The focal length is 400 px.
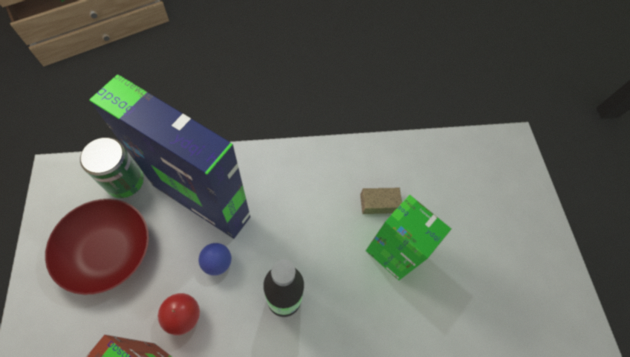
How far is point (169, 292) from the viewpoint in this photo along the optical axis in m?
0.70

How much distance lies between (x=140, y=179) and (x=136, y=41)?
3.923 feet

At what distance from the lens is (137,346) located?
54.8cm

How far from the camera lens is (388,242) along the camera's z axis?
0.65 metres

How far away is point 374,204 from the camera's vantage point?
2.496ft

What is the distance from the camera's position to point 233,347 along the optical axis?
67.0 cm

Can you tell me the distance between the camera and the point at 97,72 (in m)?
1.63

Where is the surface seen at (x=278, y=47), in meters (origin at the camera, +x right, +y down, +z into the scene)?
(-0.161, -0.575, 1.749)

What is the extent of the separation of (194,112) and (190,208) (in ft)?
3.03

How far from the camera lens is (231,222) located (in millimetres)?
679

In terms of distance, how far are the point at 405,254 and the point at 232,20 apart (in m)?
1.52

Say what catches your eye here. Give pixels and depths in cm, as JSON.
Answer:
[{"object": "box", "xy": [177, 154], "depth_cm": 50.4}, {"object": "can", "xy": [111, 167], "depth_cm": 67.5}, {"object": "ball", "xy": [215, 259], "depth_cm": 67.5}]

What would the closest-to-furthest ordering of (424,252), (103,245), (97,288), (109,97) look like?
(109,97)
(424,252)
(97,288)
(103,245)

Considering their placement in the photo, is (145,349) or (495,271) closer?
(145,349)

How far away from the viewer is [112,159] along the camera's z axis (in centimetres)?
68.2

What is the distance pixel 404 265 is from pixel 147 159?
1.468ft

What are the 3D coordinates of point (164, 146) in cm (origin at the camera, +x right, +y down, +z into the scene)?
(-19.1, -4.1, 50.7)

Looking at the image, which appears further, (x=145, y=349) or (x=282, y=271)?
(x=145, y=349)
